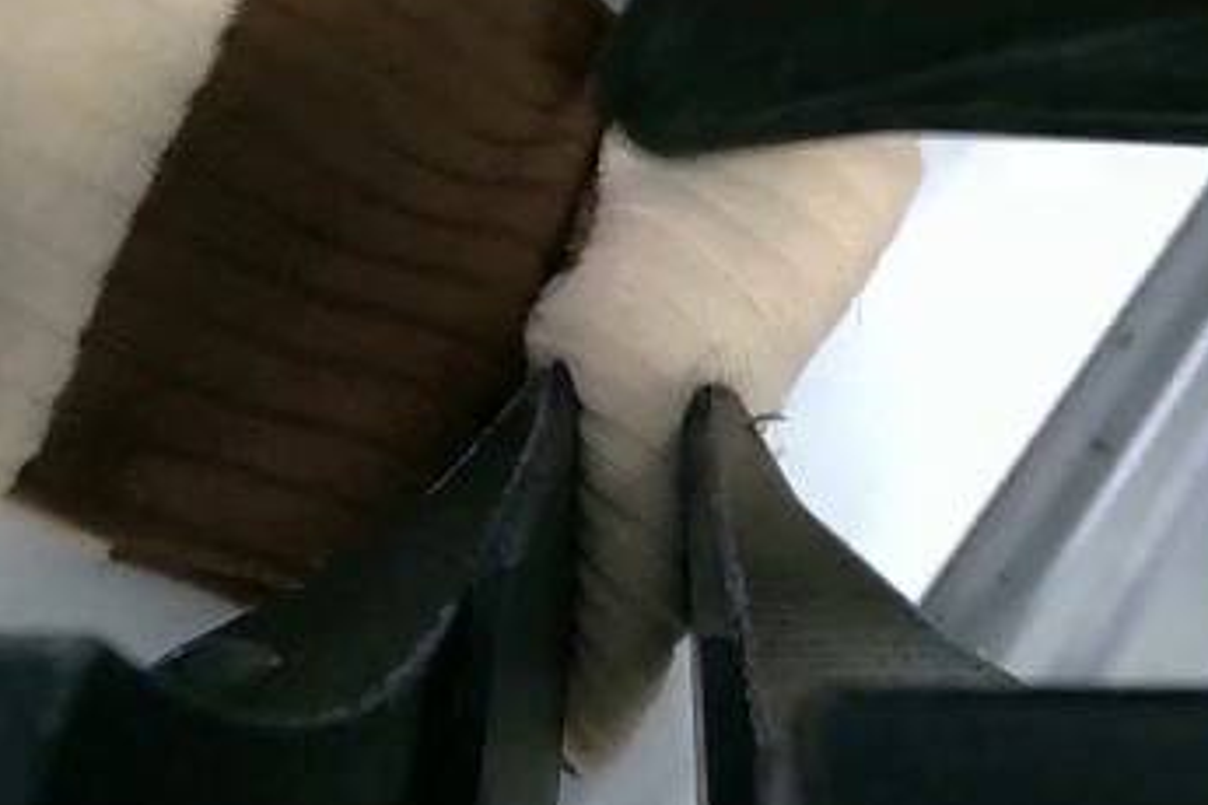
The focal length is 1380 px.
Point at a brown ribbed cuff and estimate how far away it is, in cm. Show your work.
Location: (302, 337)
Endpoints: (166, 150), (524, 326)
Size in pixels = √((524 − 166)² + (326 − 150)²) = 399 px
Actual size ≈ 4.0 cm
Distance = focal length × actual size / size in pixels = 1380 × 4.0 / 399 = 13.8 cm
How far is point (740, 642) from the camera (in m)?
0.080
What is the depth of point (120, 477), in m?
0.127
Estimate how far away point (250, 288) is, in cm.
13.5
